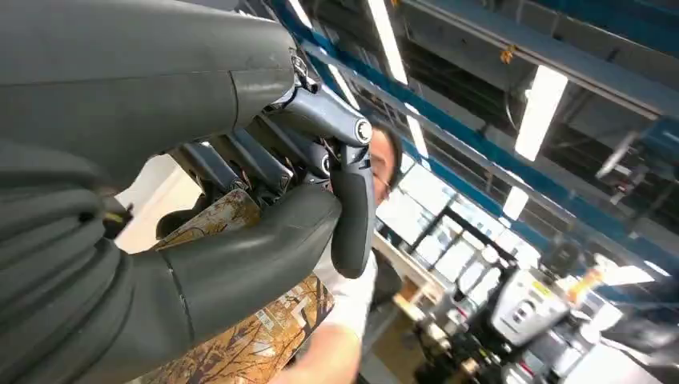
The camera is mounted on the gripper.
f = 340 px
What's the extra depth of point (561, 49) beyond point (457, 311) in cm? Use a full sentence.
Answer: How much farther point (561, 49) is than point (457, 311) from the camera: 42 cm.
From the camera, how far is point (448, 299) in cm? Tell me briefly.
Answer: The image puts point (448, 299) at a depth of 189 cm.
